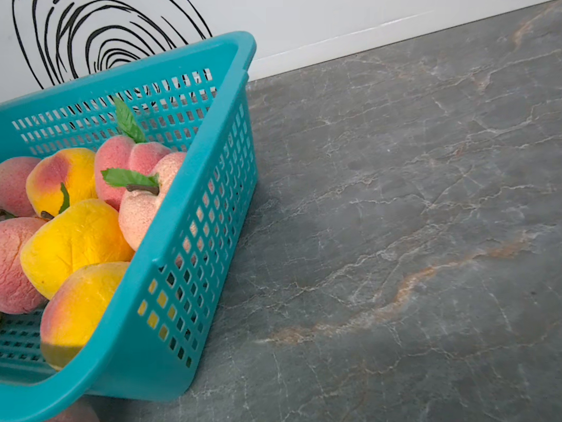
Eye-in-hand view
depth at pixel x=231, y=197	0.260 m
camera range to pixel x=85, y=38	0.528 m
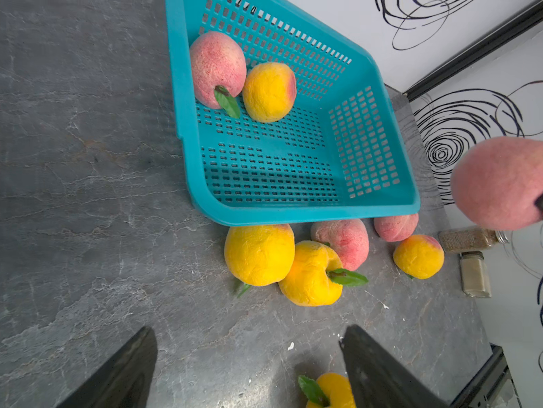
depth at pixel x=158, y=126	0.257 m
camera range to pixel x=202, y=222	0.258 m
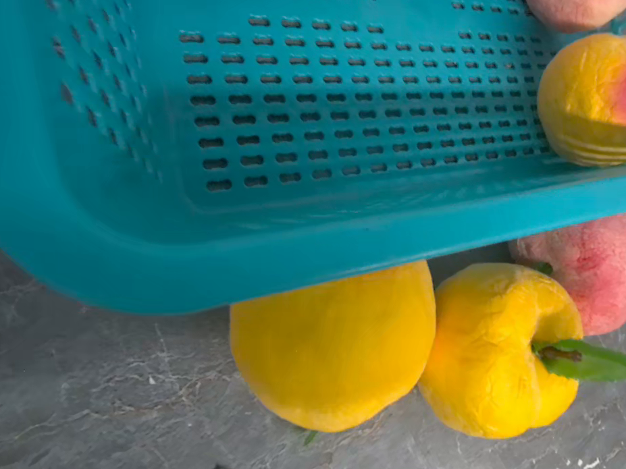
depth at pixel x=127, y=369	0.199 m
camera range to pixel x=512, y=136	0.262 m
